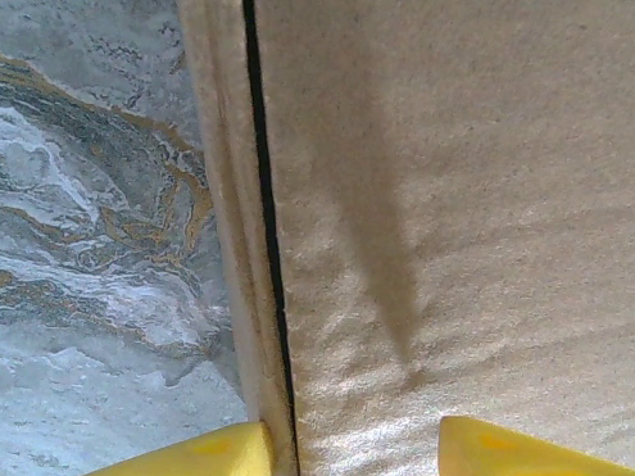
Centering the tool tip on the cardboard at [507, 130] calls for a sideways translation of 39 millimetres right.
The forward offset of the cardboard at [507, 130] from the gripper's fingertips along the approach axis is 58 millimetres.
For the jaws to point directly at the cardboard at [507, 130], the camera frame direction is up.
